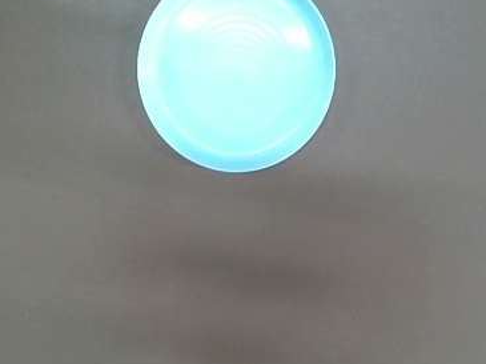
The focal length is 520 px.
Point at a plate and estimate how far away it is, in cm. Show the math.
Position in the image: (237, 62)
Edges: (137, 68), (334, 68)
Size in the image = 334 - 137 = 197 px
Physical size ~ 18.5 cm
Depth = focal length * physical size / size in the image = 520 * 18.5 / 197 = 48.8 cm
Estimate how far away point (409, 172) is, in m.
0.52
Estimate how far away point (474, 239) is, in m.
0.54
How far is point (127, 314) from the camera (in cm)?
58.1
